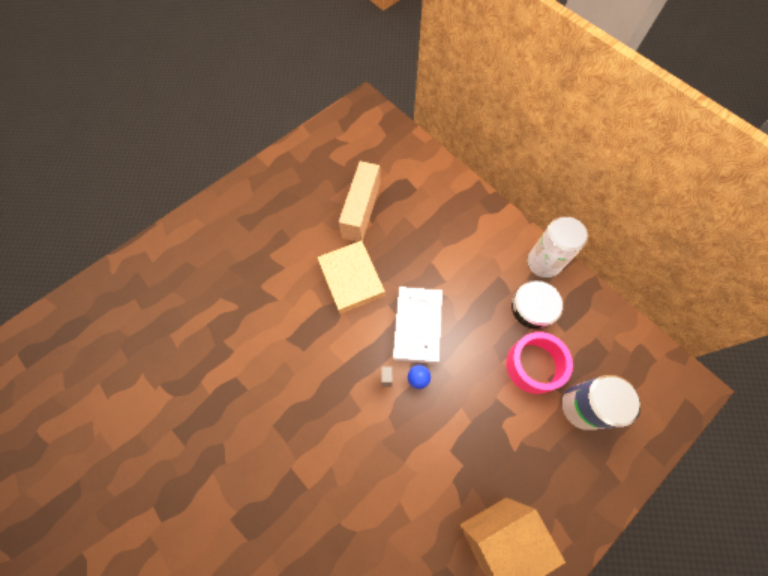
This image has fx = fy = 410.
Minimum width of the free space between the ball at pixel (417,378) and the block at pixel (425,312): 0.9 centimeters
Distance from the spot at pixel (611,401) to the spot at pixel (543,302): 20.0 centimeters
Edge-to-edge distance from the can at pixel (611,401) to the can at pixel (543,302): 10.8 centimeters
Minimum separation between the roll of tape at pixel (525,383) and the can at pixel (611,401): 1.7 centimeters
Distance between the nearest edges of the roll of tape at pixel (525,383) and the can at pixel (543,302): 1.8 centimeters
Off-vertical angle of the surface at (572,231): 90°
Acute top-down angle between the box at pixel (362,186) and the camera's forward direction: 16°
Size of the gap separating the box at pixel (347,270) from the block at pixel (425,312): 2.6 centimeters
